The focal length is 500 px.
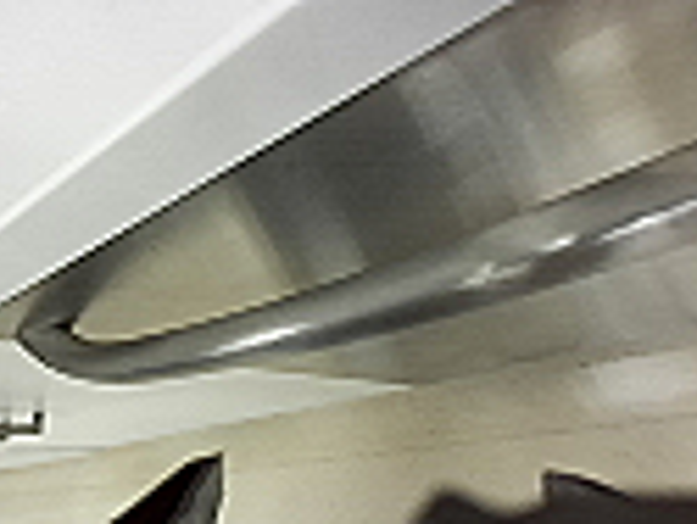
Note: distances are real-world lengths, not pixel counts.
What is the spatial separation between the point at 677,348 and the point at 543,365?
7.34 inches

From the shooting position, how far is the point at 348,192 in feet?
0.645

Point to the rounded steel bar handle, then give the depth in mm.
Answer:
(398, 298), 186 mm

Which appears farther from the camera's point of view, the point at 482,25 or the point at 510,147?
the point at 510,147

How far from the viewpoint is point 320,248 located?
23.8cm

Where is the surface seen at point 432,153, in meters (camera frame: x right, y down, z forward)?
(0.029, -0.039, 0.183)

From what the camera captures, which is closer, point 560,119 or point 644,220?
point 644,220

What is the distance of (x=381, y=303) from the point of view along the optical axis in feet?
0.618

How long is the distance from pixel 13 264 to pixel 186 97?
13.5 centimetres

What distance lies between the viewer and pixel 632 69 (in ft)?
0.544

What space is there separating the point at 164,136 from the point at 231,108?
0.082 feet

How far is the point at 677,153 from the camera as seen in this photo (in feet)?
0.525

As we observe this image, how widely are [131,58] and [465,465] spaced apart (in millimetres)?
890

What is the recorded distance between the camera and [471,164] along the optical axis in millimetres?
194

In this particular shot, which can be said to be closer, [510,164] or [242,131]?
[242,131]

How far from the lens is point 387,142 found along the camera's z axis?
17.2cm

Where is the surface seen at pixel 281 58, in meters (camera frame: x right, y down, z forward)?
(-0.018, -0.054, 0.133)

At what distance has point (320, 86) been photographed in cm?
14.1
